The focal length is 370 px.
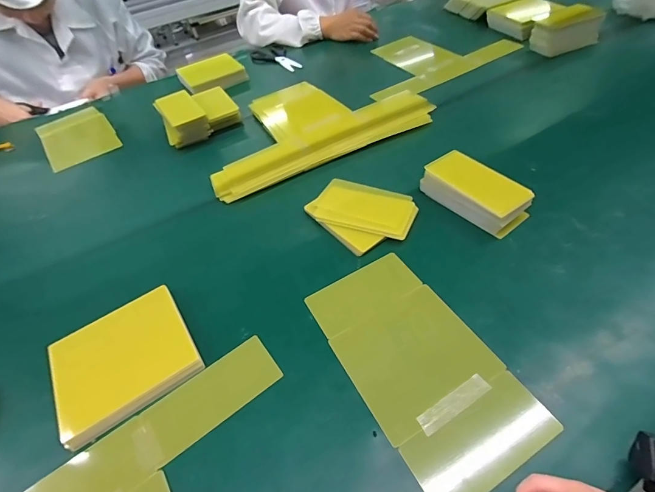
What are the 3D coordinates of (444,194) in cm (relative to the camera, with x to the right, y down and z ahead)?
(17.3, -7.6, 52.9)

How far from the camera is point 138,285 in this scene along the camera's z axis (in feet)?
1.879

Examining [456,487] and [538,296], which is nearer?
[456,487]

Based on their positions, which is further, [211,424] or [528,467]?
[211,424]

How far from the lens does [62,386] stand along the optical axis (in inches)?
16.43

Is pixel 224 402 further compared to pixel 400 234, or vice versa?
pixel 400 234

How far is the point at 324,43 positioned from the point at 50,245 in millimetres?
843

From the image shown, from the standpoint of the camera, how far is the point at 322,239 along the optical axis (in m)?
0.539

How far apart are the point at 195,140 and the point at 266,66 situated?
0.399 m

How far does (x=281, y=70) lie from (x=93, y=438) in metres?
0.910

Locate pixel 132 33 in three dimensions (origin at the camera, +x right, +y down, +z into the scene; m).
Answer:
(-0.571, -0.627, 1.127)

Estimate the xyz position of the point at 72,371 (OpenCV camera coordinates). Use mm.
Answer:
(-279, 138, 426)

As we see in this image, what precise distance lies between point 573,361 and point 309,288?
30.6cm

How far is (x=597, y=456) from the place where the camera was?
30.1 cm

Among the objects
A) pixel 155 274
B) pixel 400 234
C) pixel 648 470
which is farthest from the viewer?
pixel 155 274

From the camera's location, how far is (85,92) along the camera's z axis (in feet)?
3.371

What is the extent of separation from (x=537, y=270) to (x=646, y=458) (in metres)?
0.223

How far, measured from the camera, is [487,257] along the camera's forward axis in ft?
1.536

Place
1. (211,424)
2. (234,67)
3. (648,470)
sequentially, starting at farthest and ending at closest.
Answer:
1. (234,67)
2. (211,424)
3. (648,470)

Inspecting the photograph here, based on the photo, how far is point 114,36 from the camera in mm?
1094

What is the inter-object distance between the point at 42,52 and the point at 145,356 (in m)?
1.002

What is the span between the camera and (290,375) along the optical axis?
1.331 feet

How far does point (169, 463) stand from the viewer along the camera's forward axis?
0.363 metres
